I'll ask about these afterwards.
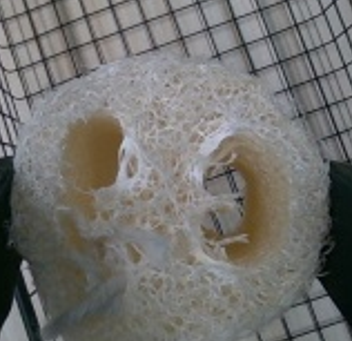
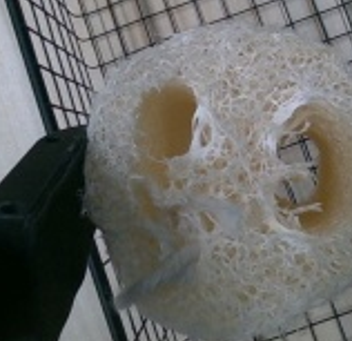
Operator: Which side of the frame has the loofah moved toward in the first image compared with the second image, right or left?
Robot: left
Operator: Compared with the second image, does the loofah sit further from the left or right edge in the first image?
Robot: right
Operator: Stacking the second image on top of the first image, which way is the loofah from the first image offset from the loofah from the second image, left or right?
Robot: left
